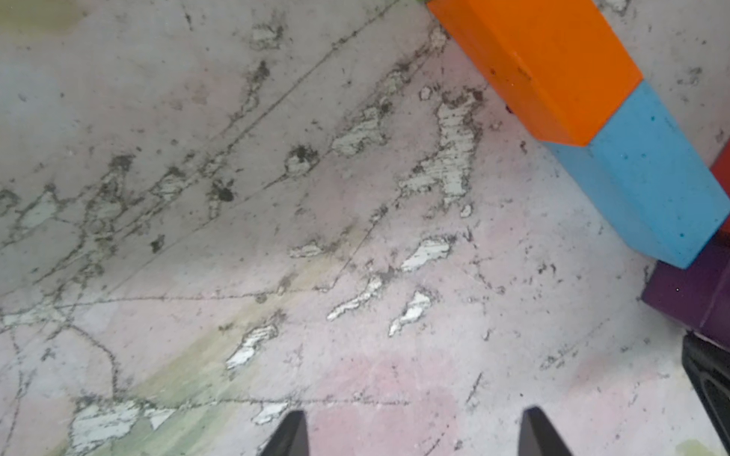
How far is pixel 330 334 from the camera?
0.568ft

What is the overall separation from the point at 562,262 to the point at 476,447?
0.071 metres

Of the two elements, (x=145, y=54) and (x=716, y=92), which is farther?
(x=716, y=92)

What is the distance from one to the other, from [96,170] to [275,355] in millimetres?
74

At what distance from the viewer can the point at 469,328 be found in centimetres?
18.3

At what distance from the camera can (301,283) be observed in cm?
16.7

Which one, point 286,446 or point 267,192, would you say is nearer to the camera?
point 286,446

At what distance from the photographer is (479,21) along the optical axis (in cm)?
13.3

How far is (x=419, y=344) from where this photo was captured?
18.0cm

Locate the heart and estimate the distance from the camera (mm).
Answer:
[538,30], 133 mm

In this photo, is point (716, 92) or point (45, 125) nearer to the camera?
point (45, 125)

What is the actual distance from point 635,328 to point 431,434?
0.294 ft

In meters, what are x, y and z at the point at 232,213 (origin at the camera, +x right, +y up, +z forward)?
(-0.039, 0.005, 0.158)

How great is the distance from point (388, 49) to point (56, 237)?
0.108 meters

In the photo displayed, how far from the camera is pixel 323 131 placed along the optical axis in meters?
0.158

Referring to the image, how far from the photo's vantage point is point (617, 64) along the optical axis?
14.0cm

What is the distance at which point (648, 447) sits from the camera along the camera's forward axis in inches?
8.34

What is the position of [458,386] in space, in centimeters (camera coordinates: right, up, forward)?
(3.5, -5.2, 18.7)
